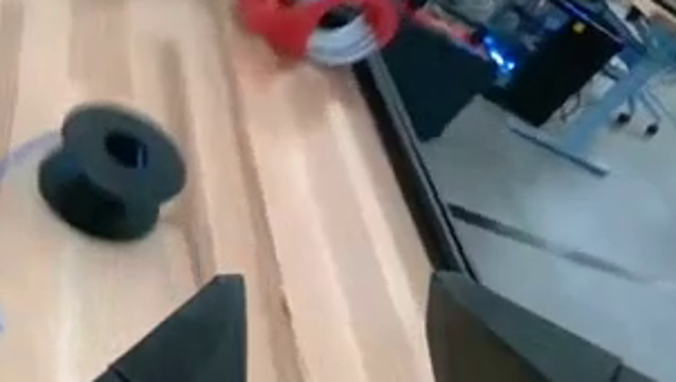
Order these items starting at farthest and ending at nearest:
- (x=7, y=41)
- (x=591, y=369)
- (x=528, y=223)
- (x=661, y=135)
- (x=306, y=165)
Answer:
1. (x=661, y=135)
2. (x=528, y=223)
3. (x=306, y=165)
4. (x=7, y=41)
5. (x=591, y=369)

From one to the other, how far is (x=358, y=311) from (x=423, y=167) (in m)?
0.18

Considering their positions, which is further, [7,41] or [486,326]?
[7,41]

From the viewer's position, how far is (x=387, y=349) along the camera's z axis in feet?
1.43

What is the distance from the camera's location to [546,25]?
335.0cm

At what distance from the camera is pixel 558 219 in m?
2.91

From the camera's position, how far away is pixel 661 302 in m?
2.96

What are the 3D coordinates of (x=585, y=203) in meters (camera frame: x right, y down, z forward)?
(1.043, 0.051, 3.213)

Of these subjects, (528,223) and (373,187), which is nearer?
(373,187)

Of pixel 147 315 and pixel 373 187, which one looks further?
pixel 373 187

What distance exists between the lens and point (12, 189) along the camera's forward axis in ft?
1.11

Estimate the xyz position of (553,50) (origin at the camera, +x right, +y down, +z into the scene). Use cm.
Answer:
(94.4, -62.4, 331.0)

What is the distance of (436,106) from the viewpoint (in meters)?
2.53

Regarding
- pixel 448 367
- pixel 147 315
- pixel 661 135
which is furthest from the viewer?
pixel 661 135

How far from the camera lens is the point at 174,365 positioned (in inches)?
2.79

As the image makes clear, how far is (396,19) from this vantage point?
25.25 inches

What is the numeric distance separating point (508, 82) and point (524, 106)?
15.2cm

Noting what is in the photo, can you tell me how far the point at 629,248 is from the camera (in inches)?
124.37

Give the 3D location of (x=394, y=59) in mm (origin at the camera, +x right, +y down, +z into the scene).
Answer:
(170, -416, 2314)

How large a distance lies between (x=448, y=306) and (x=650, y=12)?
3170mm

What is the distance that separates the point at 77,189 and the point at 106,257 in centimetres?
3.6

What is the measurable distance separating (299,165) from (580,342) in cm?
43.9

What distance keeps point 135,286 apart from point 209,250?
0.06 metres
